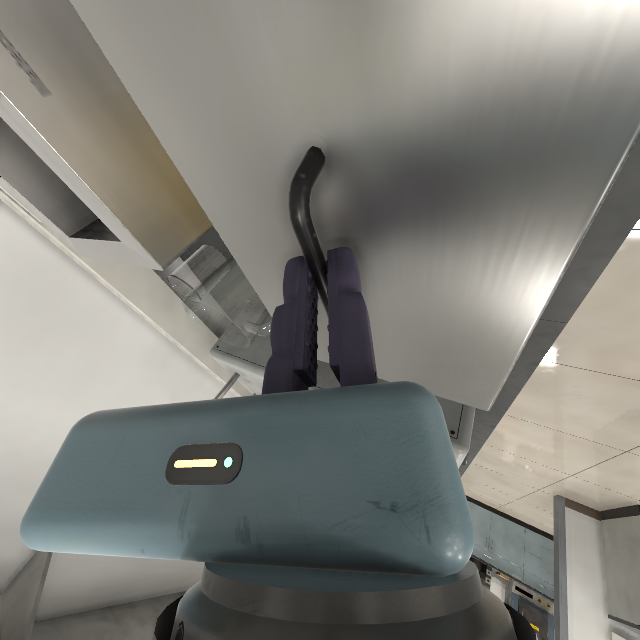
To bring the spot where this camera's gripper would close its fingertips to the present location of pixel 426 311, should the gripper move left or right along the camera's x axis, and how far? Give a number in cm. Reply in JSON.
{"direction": "right", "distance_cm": 4.9}

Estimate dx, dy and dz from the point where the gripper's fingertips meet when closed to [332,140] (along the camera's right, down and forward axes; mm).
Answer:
(0, -35, -30)

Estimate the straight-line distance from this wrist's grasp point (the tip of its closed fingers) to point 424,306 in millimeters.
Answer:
52

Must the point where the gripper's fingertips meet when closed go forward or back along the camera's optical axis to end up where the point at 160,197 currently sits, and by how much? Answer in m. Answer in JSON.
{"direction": "forward", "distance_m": 0.089}

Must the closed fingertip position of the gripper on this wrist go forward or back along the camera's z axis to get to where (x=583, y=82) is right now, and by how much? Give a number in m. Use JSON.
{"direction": "back", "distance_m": 0.061}

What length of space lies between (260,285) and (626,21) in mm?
171

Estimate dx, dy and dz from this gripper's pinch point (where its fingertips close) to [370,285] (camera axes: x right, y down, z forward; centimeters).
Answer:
(2.2, 0.8, 1.6)

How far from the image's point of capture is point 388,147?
80 mm

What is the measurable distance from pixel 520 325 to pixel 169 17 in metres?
0.168

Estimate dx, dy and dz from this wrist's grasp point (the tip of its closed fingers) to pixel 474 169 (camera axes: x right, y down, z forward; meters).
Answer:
(0.041, -0.019, -0.041)

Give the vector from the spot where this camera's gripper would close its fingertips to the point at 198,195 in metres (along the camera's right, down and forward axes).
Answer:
(-0.071, -0.042, 0.023)

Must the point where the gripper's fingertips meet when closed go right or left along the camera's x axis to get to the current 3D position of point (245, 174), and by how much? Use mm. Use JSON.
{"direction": "left", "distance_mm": 38}

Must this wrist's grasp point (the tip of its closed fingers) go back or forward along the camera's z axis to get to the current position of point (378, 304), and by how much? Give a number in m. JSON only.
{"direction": "forward", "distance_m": 0.025}

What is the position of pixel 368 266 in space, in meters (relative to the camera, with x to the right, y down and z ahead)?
(0.023, -0.026, 0.122)

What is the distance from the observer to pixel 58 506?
6.0cm

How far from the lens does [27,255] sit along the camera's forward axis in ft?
1.307

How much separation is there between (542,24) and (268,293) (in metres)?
0.164

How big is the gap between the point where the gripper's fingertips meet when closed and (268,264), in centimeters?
5.7

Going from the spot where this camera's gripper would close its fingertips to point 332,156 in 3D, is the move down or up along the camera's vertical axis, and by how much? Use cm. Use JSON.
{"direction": "up", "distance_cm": 3.2}

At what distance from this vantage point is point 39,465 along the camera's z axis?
0.458 m
